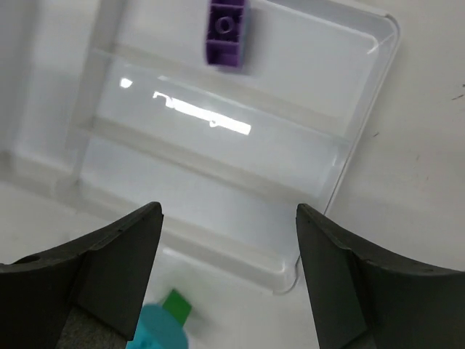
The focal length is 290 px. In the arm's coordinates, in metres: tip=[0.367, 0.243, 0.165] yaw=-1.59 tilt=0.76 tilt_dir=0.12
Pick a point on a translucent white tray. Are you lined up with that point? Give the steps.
Translucent white tray: pixel (229, 148)
Spot straight below the gripper: (253, 174)
Offset right in the picture ≈ -0.025 m
Offset up in the picture ≈ 0.026 m
Picture right, in the arm's axes = (cos(yaw), sin(yaw)) = (cos(-1.59), sin(-1.59)) = (-0.019, -1.000)
Picture up, in the arm's axes = (-sin(yaw), cos(yaw)) = (1.000, -0.019)
Move = offset right × picture right + offset up × picture up = -0.025 × (-0.019, -1.000) + 0.026 × (1.000, -0.019) = (0.026, 0.025) m
Target = tip + move = (0.367, 0.243) + (0.026, 0.025) = (0.393, 0.268) m
Distance to move = √(0.026² + 0.025²) = 0.036 m
Lined up (within 0.02 m)? 0.036 ≥ 0.02, so no
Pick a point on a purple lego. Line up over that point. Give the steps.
Purple lego: pixel (228, 18)
Spot straight below the gripper: (253, 174)
Offset right in the picture ≈ -0.018 m
Offset up in the picture ≈ 0.137 m
Picture right, in the arm's axes = (cos(yaw), sin(yaw)) = (cos(-1.59), sin(-1.59)) = (-0.019, -1.000)
Picture up, in the arm's axes = (-sin(yaw), cos(yaw)) = (1.000, -0.019)
Move = offset right × picture right + offset up × picture up = -0.018 × (-0.019, -1.000) + 0.137 × (1.000, -0.019) = (0.137, 0.015) m
Target = tip + move = (0.367, 0.243) + (0.137, 0.015) = (0.504, 0.258) m
Distance to move = √(0.137² + 0.015²) = 0.138 m
Lined up before moving (within 0.02 m)? 0.138 ≥ 0.02, so no
